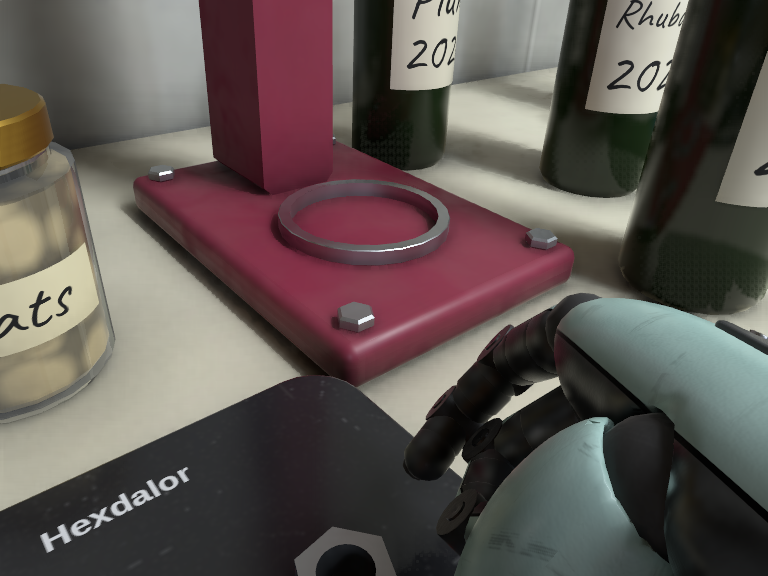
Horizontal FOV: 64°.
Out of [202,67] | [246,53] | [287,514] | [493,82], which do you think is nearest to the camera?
[287,514]

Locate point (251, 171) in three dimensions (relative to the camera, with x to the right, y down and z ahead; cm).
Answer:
(-7.7, -6.8, 35.6)

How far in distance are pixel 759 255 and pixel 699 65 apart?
0.093 metres

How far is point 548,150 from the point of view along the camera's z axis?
1.449ft

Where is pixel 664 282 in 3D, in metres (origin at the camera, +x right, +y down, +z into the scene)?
(0.140, -0.003, 0.306)

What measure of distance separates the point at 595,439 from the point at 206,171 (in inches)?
13.71

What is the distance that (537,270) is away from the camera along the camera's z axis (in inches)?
11.75

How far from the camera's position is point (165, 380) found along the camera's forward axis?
0.247m

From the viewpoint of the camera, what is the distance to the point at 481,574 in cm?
7.8

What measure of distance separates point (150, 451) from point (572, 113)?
0.342 m

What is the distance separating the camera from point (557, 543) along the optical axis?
72 millimetres

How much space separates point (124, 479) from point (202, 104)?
1.354ft

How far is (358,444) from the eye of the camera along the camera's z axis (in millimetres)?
198

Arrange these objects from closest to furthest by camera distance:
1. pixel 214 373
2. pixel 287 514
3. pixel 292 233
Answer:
pixel 287 514 → pixel 214 373 → pixel 292 233

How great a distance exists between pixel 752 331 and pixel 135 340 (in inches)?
9.58

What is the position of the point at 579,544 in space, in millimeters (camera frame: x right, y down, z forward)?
(22, 29, 70)

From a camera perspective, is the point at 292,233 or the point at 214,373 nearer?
the point at 214,373

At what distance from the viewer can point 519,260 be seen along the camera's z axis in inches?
11.84

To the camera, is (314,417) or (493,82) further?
(493,82)

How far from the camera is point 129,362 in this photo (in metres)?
0.256

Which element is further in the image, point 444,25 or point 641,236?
point 444,25

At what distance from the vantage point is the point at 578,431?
0.258 ft

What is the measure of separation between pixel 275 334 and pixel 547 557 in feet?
0.709
